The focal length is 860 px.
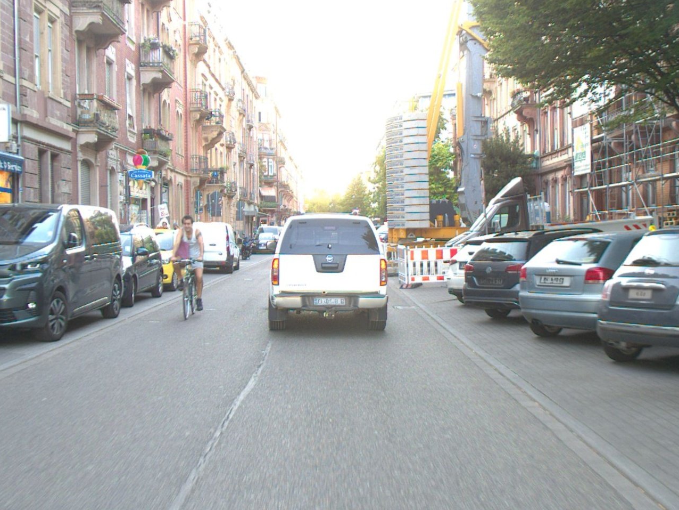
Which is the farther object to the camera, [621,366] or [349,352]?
[349,352]

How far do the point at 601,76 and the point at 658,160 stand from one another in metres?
16.6

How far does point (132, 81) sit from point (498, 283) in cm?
2442

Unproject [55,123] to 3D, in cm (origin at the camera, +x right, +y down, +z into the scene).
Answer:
(-793, -351, 2400)

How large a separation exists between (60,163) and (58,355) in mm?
15298

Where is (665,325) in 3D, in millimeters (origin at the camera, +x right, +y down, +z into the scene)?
(3368, 691, 8863)

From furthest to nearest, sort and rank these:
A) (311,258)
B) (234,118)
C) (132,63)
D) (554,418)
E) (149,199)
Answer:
(234,118) > (149,199) > (132,63) > (311,258) > (554,418)

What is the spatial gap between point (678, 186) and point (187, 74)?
27.2m

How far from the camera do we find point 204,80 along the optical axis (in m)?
53.6

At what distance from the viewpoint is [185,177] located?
153 feet

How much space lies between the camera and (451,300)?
62.1 feet

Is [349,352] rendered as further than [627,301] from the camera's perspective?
Yes

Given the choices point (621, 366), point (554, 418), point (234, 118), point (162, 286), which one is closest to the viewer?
point (554, 418)

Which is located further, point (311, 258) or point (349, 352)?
point (311, 258)

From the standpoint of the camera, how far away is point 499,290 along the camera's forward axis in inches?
551

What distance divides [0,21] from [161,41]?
1564 centimetres

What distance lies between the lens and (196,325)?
46.0 feet

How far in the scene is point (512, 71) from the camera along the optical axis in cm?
1827

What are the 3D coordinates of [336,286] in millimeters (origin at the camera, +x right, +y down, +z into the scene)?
(-39, 441, 12532)

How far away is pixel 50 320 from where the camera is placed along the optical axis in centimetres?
1164

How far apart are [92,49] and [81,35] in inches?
59.0

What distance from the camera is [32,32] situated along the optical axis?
2232 cm

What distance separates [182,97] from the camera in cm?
4591
